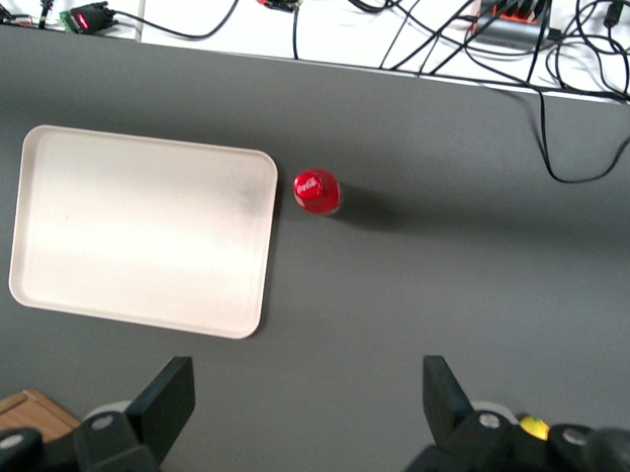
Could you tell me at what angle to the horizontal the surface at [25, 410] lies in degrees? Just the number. 84
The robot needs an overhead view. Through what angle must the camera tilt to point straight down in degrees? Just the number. 5
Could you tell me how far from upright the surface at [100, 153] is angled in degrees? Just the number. 88
